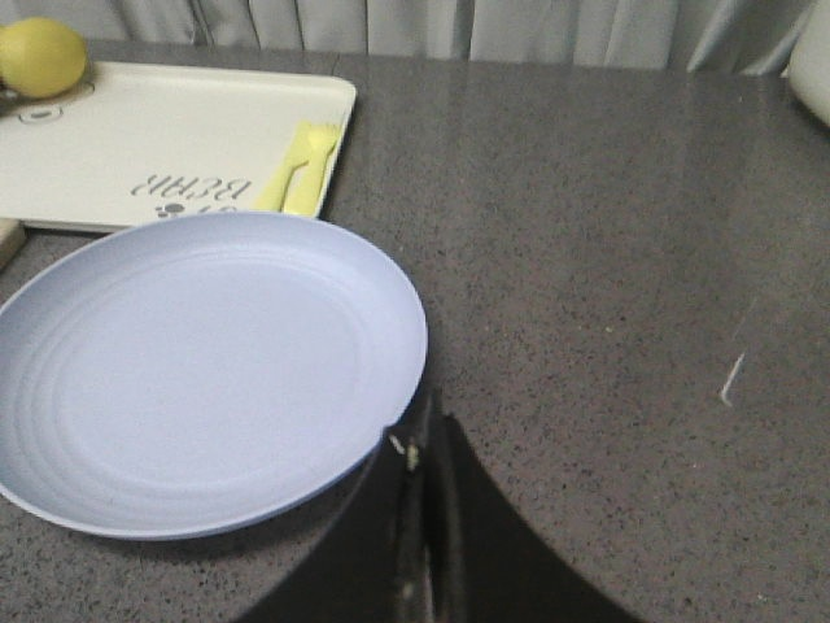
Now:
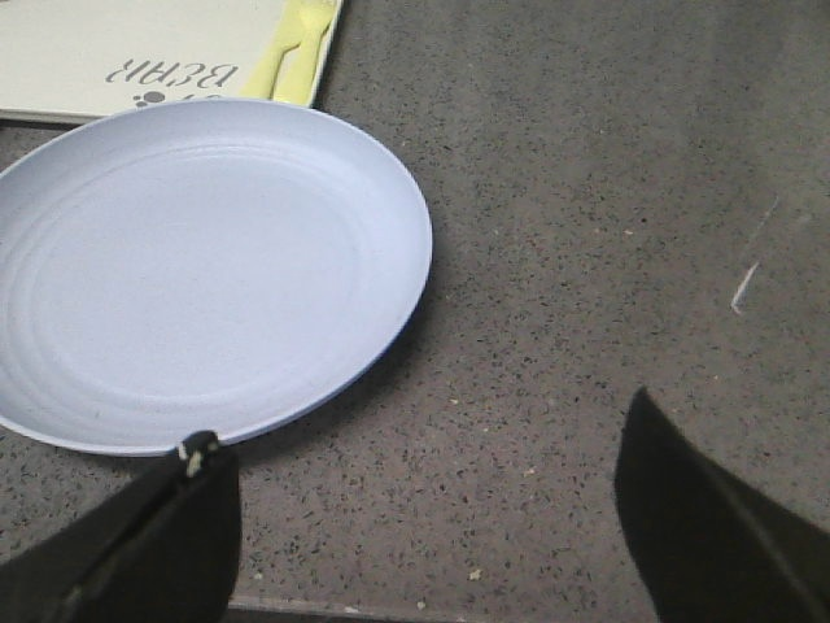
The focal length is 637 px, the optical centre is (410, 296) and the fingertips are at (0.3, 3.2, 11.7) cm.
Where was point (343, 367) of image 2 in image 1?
[343, 456]
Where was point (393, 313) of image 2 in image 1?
[391, 404]
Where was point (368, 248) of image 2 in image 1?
[368, 344]
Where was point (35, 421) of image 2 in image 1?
[54, 506]
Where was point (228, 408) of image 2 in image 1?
[236, 494]
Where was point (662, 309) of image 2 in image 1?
[642, 401]
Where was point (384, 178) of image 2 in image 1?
[383, 281]
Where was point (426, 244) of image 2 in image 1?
[421, 340]
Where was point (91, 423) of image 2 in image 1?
[105, 509]
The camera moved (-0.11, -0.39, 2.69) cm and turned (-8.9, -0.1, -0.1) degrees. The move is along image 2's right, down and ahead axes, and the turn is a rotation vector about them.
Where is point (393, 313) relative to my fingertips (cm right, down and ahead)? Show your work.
Match in image 1: (391, 404)
Lens distortion: small
With the camera's turn undone = (391, 404) rotated by (8.9, 0.1, 0.1) degrees = (392, 304)
Disparity in y = 304 − 313 = -9 px, too small to triangulate
Depth ≈ 28.6 cm
Right of the camera = (x − centre x) × depth / focal length = (393 − 410) × 28.6 / 637 = -0.8 cm
Down from the camera = (y − centre y) × depth / focal length = (313 − 296) × 28.6 / 637 = 0.8 cm
Offset = (right, down, depth) − fingertips = (-0.8, 0.8, 28.6) − (0.3, 3.2, 11.7) = (-1.1, -2.4, 16.9) cm
Is that point where the fingertips would close? no
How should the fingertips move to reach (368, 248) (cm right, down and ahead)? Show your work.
Match in image 1: (368, 344)
Lens distortion: small
With the camera's turn undone = (368, 344) rotated by (8.9, 0.1, 0.1) degrees = (369, 245)
Disparity in y = 245 − 248 = -3 px, too small to triangulate
Depth ≈ 33.0 cm
Right of the camera = (x − centre x) × depth / focal length = (368 − 410) × 33.0 / 637 = -2.2 cm
Down from the camera = (y − centre y) × depth / focal length = (248 − 296) × 33.0 / 637 = -2.5 cm
Offset = (right, down, depth) − fingertips = (-2.2, -2.5, 33.0) − (0.3, 3.2, 11.7) = (-2.5, -5.7, 21.3) cm
Is that point where the fingertips would close? no
